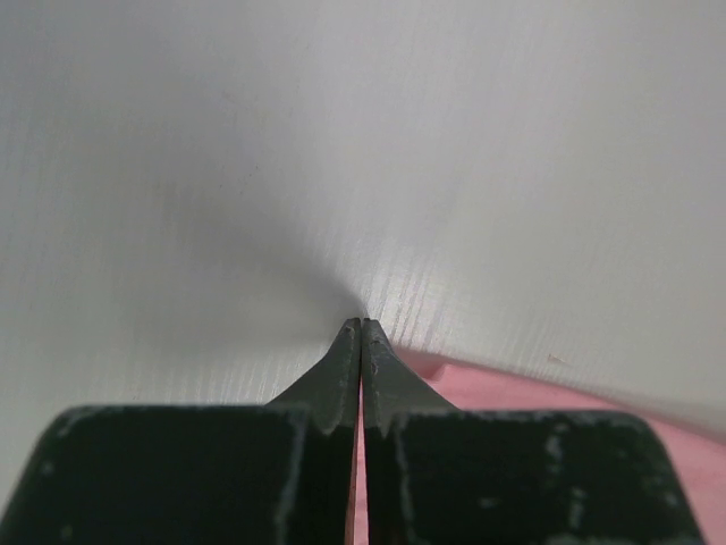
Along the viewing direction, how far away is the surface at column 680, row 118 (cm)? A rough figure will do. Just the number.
16
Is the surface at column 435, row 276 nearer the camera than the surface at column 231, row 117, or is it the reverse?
surface at column 231, row 117
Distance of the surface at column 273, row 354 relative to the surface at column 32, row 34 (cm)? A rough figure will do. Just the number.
11
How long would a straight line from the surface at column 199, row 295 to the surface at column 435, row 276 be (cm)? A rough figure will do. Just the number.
8
